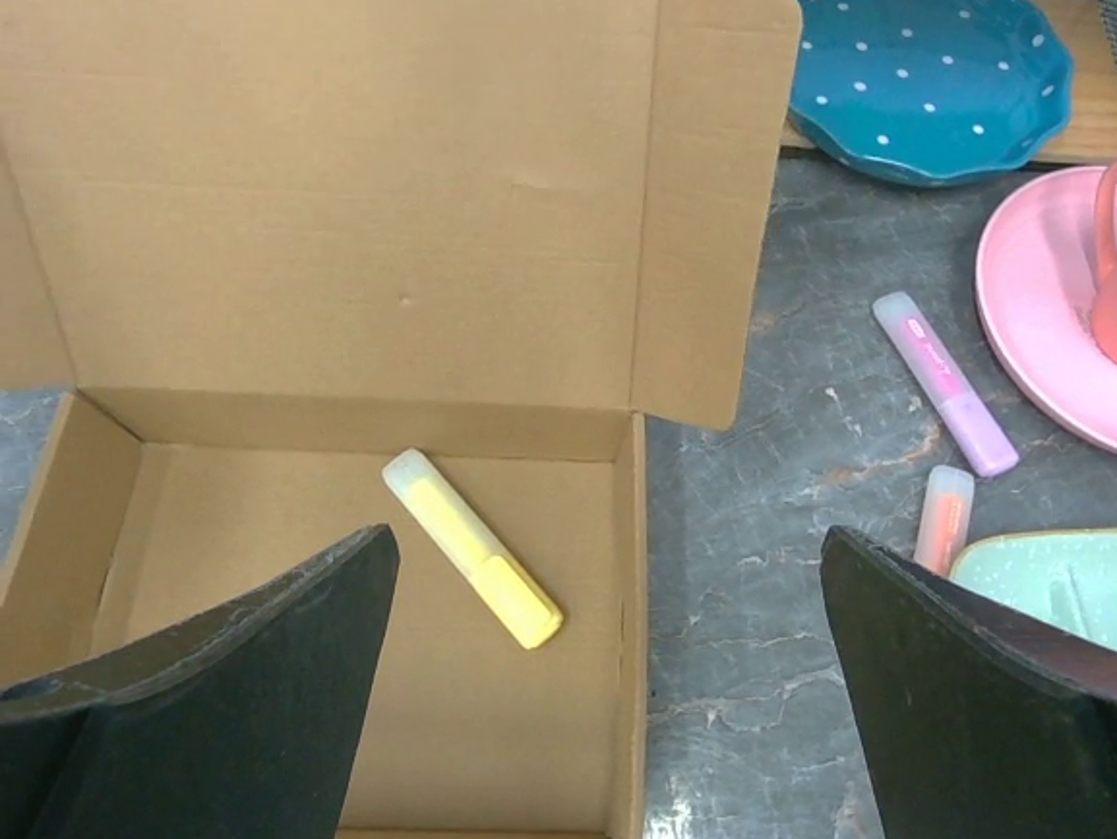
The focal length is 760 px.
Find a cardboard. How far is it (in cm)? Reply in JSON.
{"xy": [333, 221], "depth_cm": 30.0}
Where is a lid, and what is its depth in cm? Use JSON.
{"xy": [393, 185], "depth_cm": 29.1}
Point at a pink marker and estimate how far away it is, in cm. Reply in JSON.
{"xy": [978, 435], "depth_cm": 39.9}
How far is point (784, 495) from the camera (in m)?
0.40
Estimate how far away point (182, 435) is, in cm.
37.9
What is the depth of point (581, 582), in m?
0.38
